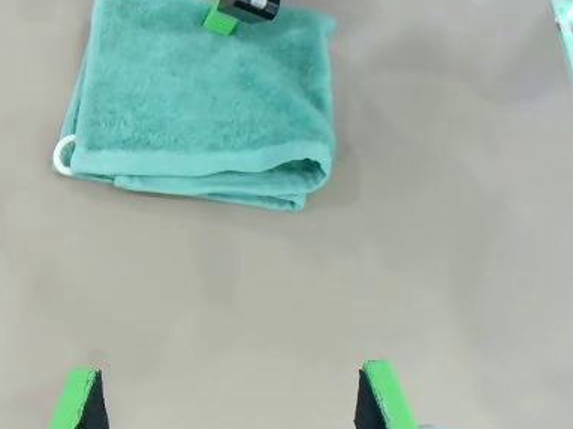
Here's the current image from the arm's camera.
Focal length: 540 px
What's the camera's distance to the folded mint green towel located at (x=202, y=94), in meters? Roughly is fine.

Roughly 0.39 m

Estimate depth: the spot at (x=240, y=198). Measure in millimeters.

Roughly 386 mm

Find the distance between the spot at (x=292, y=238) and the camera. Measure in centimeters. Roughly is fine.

Roughly 39 cm

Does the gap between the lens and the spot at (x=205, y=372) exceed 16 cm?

Yes

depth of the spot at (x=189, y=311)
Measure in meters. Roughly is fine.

Roughly 0.36 m

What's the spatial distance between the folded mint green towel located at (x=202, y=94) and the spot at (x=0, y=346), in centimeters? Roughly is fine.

Roughly 23 cm

